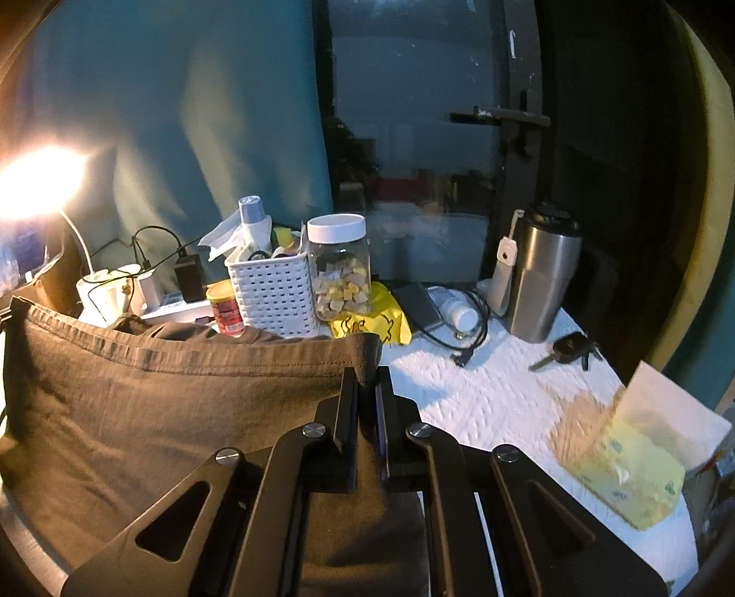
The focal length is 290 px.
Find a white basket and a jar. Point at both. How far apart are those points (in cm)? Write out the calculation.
White basket: at (271, 294), depth ≈ 31.5 cm
Jar: at (340, 271), depth ≈ 30.7 cm
Offset across the image ≈ 8.4 cm
Depth offset = 31.5 − 30.7 = 0.8 cm
Straight-line distance = √(offset across the image² + depth offset²) = √(8.4² + 0.8²) = 8.4 cm
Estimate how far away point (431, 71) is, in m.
0.32
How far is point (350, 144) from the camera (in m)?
0.39
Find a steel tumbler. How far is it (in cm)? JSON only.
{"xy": [542, 285], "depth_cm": 28.2}
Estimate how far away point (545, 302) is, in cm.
29.1
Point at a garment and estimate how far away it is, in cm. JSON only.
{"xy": [184, 332], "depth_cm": 30.2}
